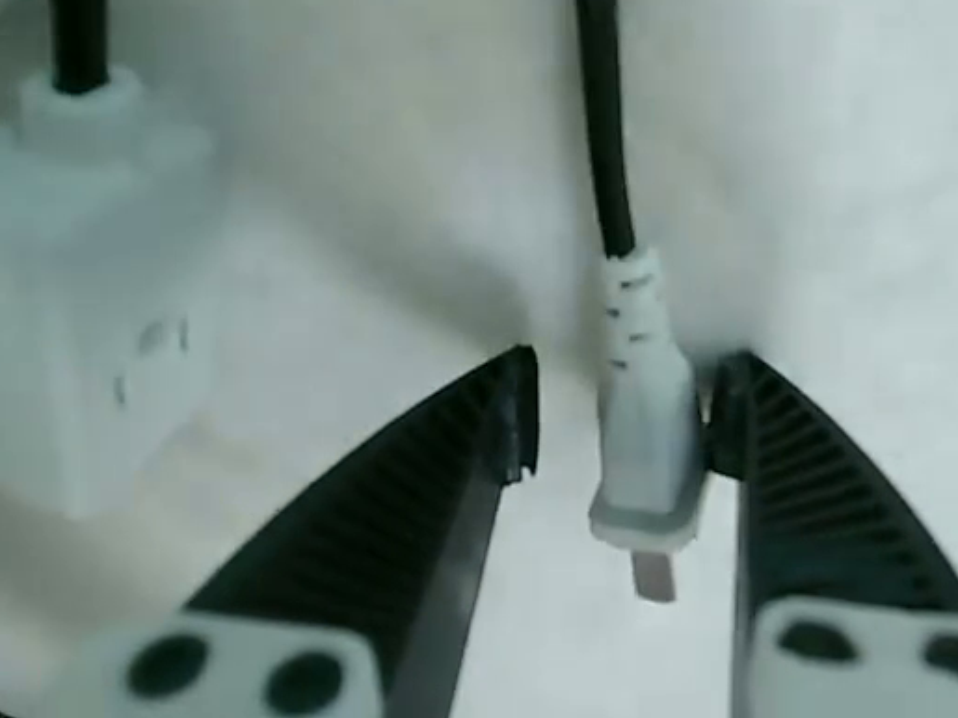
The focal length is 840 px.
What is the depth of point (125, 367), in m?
0.10
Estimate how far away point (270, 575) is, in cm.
8.7
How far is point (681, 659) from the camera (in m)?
0.16
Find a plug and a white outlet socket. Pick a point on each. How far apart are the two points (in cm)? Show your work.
Plug: at (644, 510), depth ≈ 11.7 cm
White outlet socket: at (103, 203), depth ≈ 8.6 cm
Difference across the image ≈ 7.0 cm
Depth difference = 11.7 - 8.6 = 3.1 cm
Distance = sqrt(difference across the image^2 + depth difference^2) = sqrt(7.0^2 + 3.1^2) = 7.7 cm
